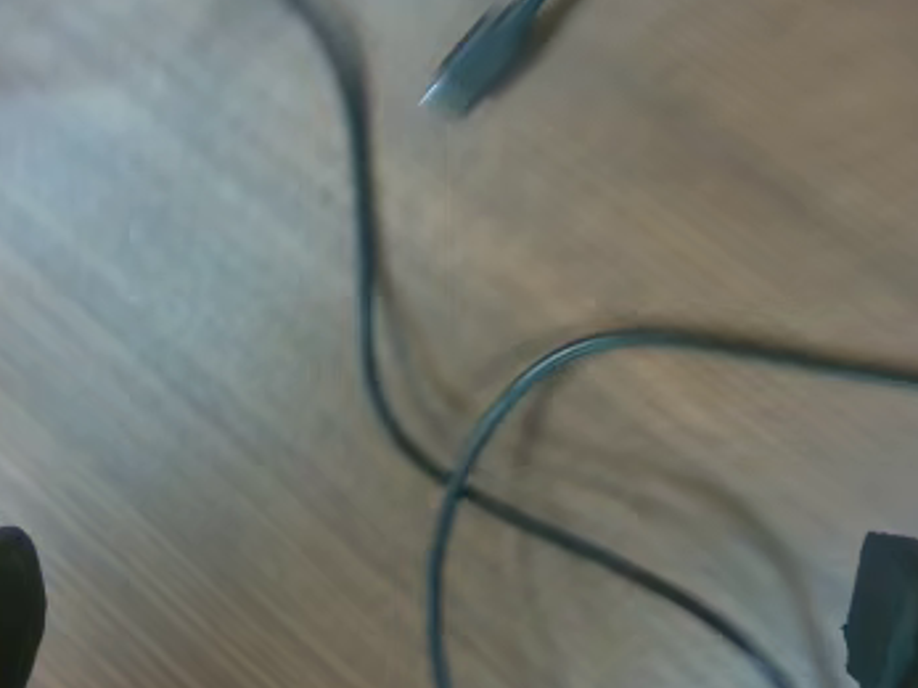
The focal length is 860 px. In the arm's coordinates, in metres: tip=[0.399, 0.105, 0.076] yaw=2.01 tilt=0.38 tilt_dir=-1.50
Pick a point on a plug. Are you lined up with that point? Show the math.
Plug: pixel (474, 62)
Spot straight below the gripper: (617, 313)
Offset right in the picture ≈ -0.031 m
Offset up in the picture ≈ 0.050 m
Picture right, in the arm's axes = (cos(yaw), sin(yaw)) = (cos(2.01), sin(2.01)) = (-0.425, 0.905)
Picture up, in the arm's axes = (-sin(yaw), cos(yaw)) = (-0.905, -0.425)
Move = offset right * picture right + offset up * picture up = -0.031 * (-0.425, 0.905) + 0.050 * (-0.905, -0.425) = (-0.032, -0.049) m
Goal = tip + move = (0.399, 0.105) + (-0.032, -0.049) = (0.367, 0.056) m
Length of the move = sqrt((-0.032)^2 + (-0.049)^2) = 0.059 m
Lined up (within 0.02 m)? 0.059 >= 0.02, so no
